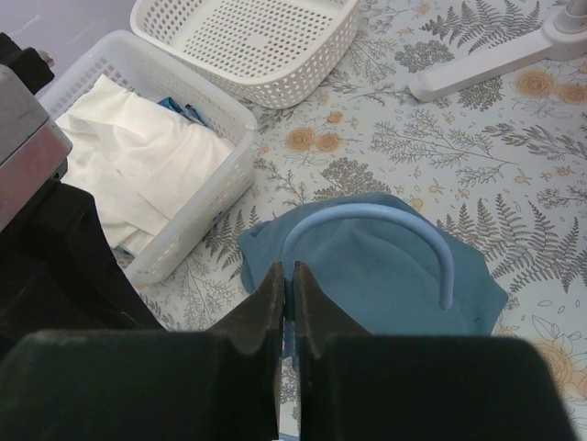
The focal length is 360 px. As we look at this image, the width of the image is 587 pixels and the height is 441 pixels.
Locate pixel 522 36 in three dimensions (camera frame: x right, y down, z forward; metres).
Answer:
(0.271, -0.223, 0.422)

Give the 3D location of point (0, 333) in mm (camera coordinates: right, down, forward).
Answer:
(-91, 34, 111)

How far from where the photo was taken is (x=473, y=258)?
1.113ft

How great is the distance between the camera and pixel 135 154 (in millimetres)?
500

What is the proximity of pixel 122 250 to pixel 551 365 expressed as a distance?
48.2 centimetres

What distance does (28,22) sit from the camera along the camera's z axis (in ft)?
1.758

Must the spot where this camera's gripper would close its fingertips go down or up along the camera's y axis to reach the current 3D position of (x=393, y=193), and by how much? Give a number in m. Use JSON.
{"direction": "up", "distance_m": 0.056}

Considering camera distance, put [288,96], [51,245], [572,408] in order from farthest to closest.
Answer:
[288,96] > [572,408] > [51,245]

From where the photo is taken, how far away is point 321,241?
365 mm

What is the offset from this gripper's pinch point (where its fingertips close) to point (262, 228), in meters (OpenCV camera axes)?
(-0.035, -0.015, 0.277)

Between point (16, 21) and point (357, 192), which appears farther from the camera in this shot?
point (16, 21)

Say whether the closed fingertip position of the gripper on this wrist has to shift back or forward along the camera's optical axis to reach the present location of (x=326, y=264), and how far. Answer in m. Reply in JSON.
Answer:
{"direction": "forward", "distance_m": 0.210}

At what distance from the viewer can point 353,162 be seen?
0.452m

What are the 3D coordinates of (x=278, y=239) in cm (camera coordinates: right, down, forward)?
(-1.7, 1.6, 39.7)

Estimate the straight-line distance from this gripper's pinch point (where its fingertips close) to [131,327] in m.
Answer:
0.083

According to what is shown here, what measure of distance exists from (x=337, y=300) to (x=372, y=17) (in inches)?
16.78

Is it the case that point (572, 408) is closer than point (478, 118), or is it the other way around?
point (572, 408)

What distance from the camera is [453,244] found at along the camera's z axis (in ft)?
1.150

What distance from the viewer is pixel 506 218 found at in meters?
0.376

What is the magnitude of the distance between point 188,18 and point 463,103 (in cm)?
49.1

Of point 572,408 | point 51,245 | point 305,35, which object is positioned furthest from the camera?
point 305,35

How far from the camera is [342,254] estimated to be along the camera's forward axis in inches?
14.02

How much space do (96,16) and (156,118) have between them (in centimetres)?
25.3

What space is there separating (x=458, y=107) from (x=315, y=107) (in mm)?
184

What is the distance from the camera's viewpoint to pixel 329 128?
1.579 feet

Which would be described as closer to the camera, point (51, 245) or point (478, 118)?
point (51, 245)

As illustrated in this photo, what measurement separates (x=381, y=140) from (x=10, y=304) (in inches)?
16.42
